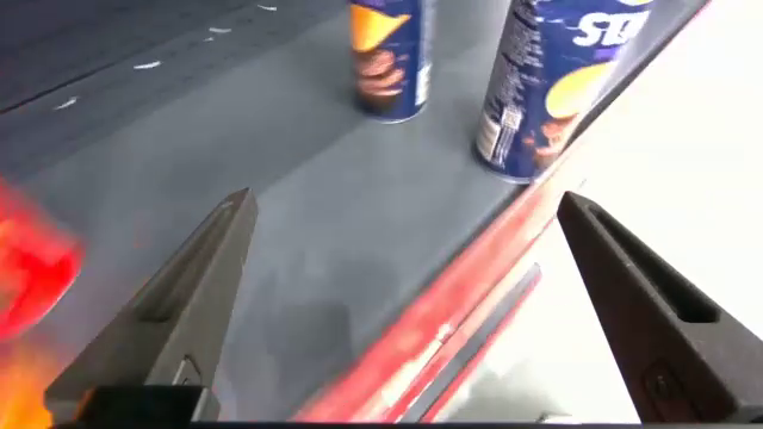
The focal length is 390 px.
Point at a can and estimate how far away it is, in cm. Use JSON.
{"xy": [390, 23], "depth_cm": 27.7}
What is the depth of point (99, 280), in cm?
26.5
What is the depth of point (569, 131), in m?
0.279
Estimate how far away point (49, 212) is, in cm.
30.1
